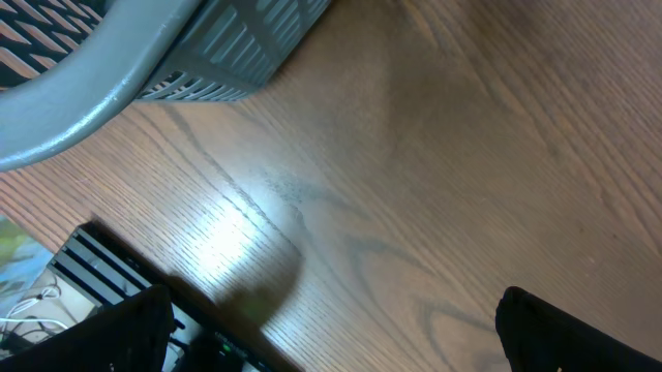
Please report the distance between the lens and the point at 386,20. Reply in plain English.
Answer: Roughly 350 mm.
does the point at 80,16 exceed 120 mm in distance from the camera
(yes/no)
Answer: Yes
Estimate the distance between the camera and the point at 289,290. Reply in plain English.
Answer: Approximately 386 mm.
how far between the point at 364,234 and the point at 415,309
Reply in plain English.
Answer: ~107 mm
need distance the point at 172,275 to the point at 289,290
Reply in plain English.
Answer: Close to 136 mm.
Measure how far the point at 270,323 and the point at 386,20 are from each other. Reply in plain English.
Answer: Roughly 362 mm in a straight line.
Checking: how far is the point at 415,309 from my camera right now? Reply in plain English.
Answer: The camera is 387 mm from the point at 415,309.
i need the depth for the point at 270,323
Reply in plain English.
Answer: About 391 mm.
